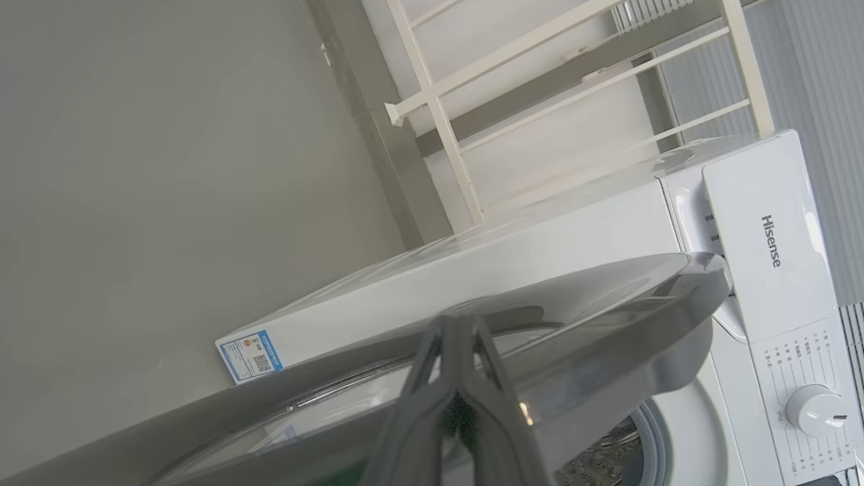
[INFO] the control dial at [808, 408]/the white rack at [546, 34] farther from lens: the white rack
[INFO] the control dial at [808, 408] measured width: 6.2 cm
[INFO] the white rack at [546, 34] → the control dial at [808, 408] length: 102.8 cm
